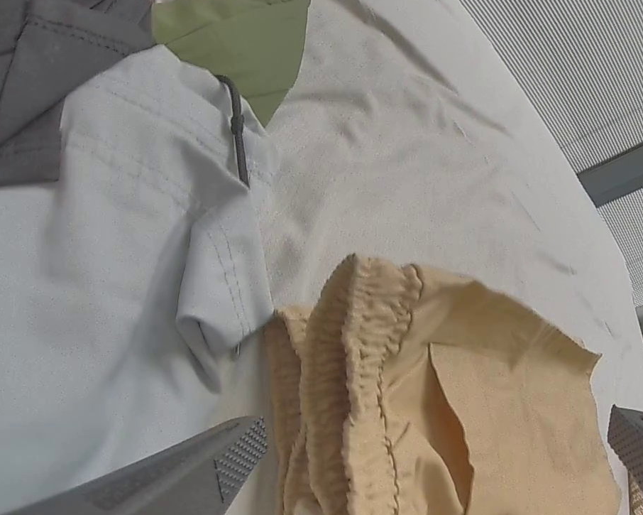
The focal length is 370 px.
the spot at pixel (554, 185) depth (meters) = 0.67
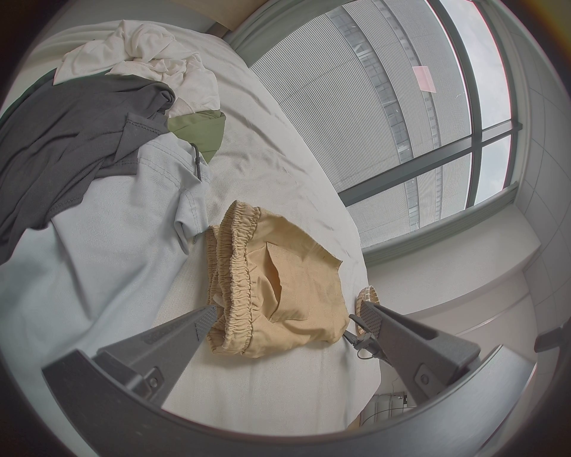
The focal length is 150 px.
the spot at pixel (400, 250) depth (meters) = 1.64
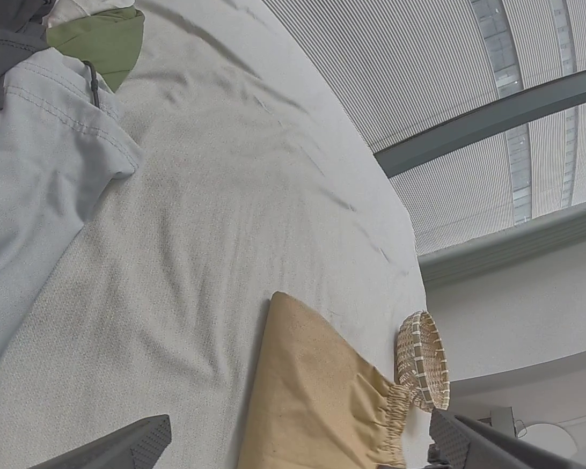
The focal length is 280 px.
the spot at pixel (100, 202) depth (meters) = 0.20
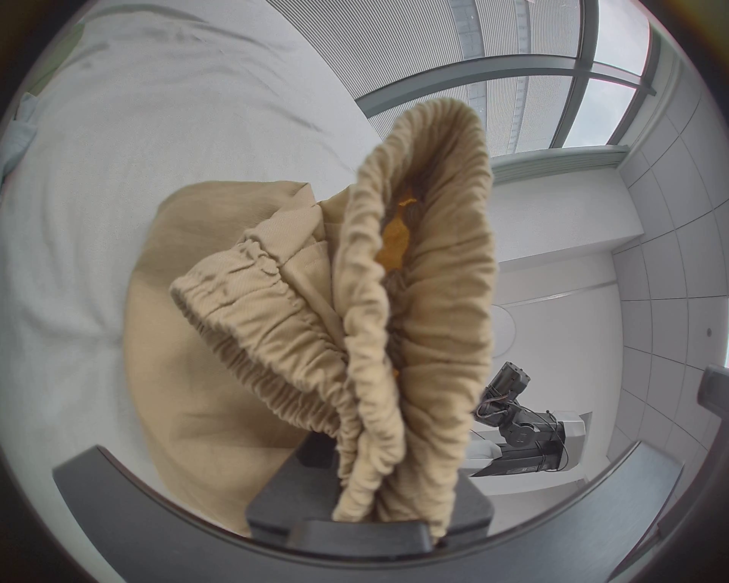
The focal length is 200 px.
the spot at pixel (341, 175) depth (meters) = 0.48
